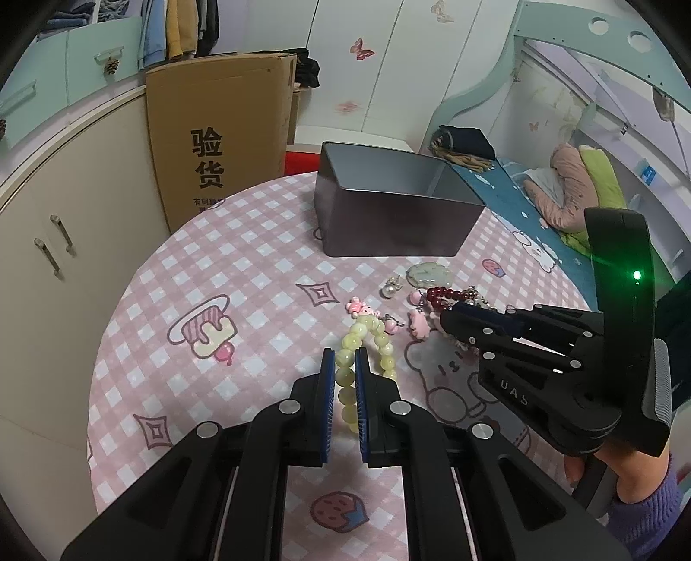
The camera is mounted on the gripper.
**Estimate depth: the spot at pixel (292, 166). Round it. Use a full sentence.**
The camera is separated from the spot at pixel (292, 166) by 112 cm.

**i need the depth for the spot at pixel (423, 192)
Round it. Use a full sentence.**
Along the camera's viewing axis, the spot at pixel (423, 192) is 30 cm out.

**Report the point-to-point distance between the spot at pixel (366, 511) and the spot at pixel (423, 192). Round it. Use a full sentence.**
The actual distance between the spot at pixel (366, 511) and the spot at pixel (423, 192) is close to 32 cm.

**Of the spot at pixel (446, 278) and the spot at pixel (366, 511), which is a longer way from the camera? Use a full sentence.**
Looking at the spot at pixel (446, 278) and the spot at pixel (366, 511), the one further back is the spot at pixel (446, 278).

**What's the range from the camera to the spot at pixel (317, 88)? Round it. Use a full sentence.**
The estimated depth of the spot at pixel (317, 88) from the camera is 111 cm.

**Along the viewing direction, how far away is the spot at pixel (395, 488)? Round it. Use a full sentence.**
The spot at pixel (395, 488) lies at roughly 13 cm from the camera.

